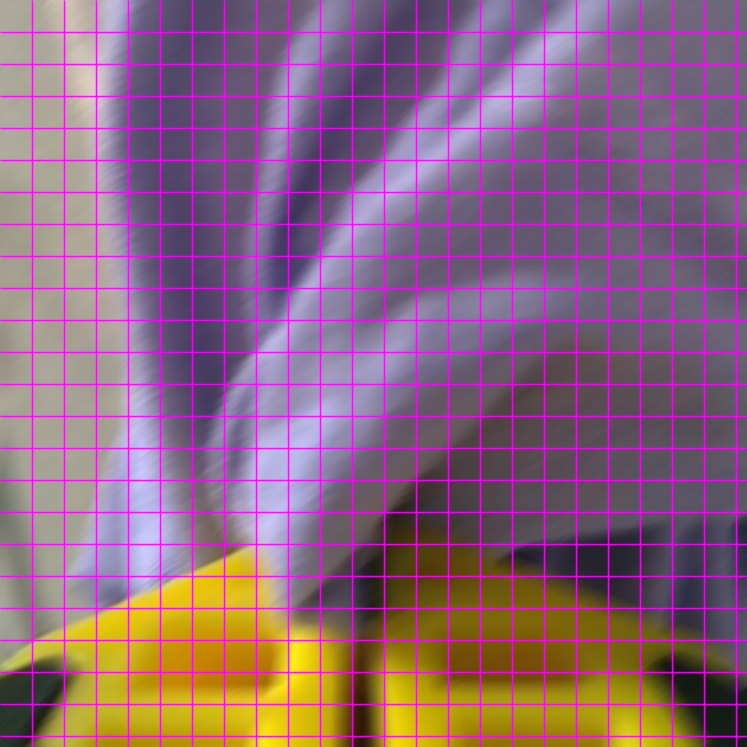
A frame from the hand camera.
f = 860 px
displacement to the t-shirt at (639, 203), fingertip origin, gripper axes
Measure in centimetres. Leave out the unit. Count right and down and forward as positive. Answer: (+2.1, -4.7, -0.8)
